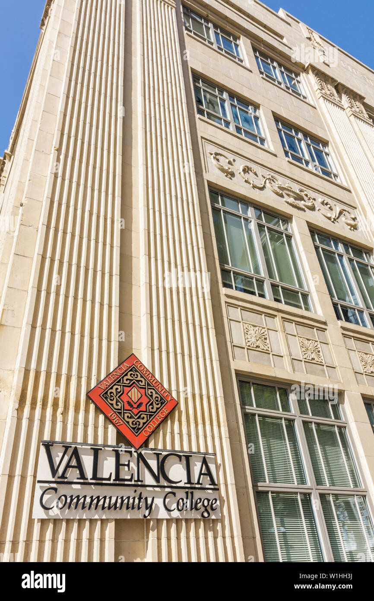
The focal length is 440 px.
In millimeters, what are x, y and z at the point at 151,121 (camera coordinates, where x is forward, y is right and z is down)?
(9891, -793, -4021)

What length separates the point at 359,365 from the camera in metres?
10.1

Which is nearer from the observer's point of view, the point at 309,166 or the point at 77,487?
the point at 77,487

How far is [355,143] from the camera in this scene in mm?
16562

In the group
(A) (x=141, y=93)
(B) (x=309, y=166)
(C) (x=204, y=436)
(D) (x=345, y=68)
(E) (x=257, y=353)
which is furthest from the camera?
(D) (x=345, y=68)

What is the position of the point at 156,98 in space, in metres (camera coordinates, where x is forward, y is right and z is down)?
(10.41, -0.73, -4.78)

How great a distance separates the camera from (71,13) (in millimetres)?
10078

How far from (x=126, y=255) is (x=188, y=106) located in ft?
19.6

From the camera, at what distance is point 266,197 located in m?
11.6

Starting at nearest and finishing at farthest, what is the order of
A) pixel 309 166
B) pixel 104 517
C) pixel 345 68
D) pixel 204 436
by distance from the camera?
pixel 104 517
pixel 204 436
pixel 309 166
pixel 345 68

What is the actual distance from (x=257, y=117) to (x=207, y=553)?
41.9 feet

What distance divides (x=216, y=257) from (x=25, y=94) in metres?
10.7

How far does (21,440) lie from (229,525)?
3027 mm

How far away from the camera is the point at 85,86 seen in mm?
8969

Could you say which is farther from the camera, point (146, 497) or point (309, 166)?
point (309, 166)

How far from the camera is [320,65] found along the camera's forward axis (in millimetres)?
19031

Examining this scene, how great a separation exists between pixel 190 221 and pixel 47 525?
6.05 meters

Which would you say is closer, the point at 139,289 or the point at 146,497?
the point at 146,497

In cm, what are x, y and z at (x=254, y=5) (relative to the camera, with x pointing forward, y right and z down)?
(1839, 281, -1234)

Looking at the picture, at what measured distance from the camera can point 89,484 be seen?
528 cm

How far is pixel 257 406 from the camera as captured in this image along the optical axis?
7.88 metres

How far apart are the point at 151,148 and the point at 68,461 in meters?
6.70

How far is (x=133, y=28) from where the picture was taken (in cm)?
1173
